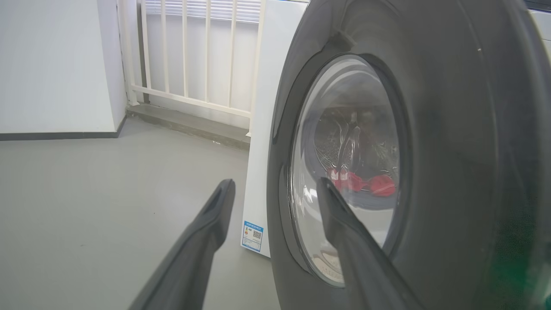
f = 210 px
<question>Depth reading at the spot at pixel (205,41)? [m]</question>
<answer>1.29</answer>
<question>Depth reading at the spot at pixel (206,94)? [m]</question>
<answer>1.41</answer>
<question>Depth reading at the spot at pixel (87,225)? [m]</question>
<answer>0.64</answer>
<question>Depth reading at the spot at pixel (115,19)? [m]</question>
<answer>1.21</answer>
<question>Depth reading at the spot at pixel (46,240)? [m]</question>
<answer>0.56</answer>
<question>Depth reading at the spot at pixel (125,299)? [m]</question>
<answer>0.48</answer>
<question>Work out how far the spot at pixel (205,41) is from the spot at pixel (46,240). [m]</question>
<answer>1.25</answer>
